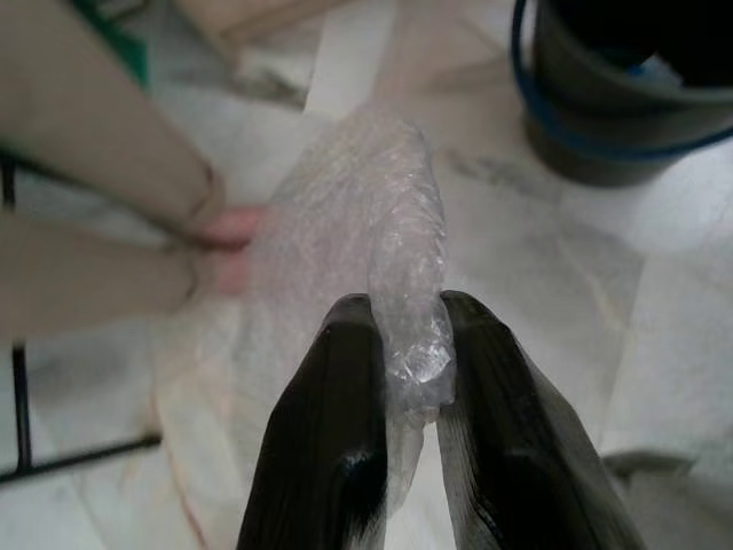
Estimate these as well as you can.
Prompt: Quick one: pixel (685, 339) nearer the lens than pixel (158, 513)? Yes or no?
Response: yes

Prompt: Length of the straight line joining the pale marble floor seen at (676, 344) and pixel (58, 480)? In cm, please. No need to be exact. Tell me briefly.
Response: 96 cm or so.

Prompt: In three-dimensional space, how far apart are pixel (22, 110) and pixel (18, 468)? In cm, please. No need to be exact. Answer in a sentence.
Response: That's roughly 46 cm.

Prompt: Is pixel (22, 110) nearer the camera than the pale marble floor seen at (676, 344), or is it the reverse? Tell me briefly.
Response: Pixel (22, 110), by the look of it.

Prompt: Which object lies further away from the lens, pixel (58, 480) or pixel (18, 468)? Answer in a sentence.
Response: I think pixel (58, 480).

